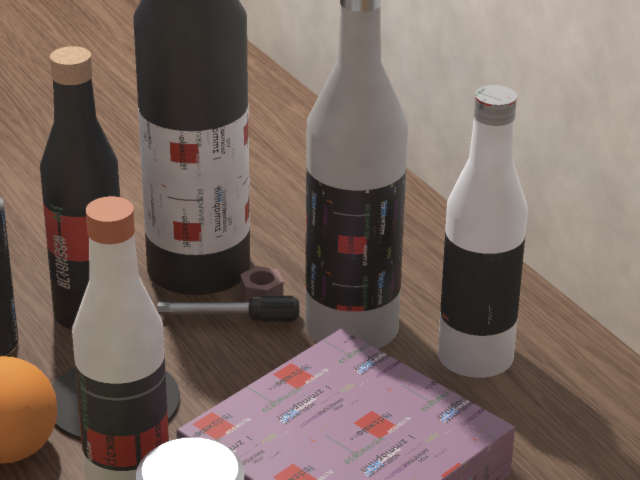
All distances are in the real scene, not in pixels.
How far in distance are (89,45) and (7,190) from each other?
0.302 metres

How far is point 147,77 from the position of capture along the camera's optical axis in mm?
1273

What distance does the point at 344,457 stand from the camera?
3.695 ft

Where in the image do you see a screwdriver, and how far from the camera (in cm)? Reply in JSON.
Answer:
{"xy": [254, 308], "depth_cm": 132.5}

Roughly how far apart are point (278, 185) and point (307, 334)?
0.765 ft

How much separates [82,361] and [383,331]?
11.88 inches

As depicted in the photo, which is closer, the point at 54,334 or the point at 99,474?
the point at 99,474

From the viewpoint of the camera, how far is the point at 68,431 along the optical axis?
1211mm

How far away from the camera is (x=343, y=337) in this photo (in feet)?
4.077

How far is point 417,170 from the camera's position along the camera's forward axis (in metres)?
1.856

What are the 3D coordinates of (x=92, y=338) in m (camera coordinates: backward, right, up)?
(-1.068, -0.147, -0.064)

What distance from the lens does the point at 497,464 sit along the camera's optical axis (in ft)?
3.805

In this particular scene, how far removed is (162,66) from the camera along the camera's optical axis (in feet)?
4.126

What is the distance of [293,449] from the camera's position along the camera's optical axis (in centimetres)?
113.3

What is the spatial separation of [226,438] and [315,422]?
0.211 ft

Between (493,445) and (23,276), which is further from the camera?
(23,276)

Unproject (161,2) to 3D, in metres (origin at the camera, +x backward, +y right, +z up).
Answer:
(-1.244, -0.120, 0.179)

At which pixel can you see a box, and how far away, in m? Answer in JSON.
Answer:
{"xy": [355, 422], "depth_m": 1.158}

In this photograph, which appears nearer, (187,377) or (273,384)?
(273,384)
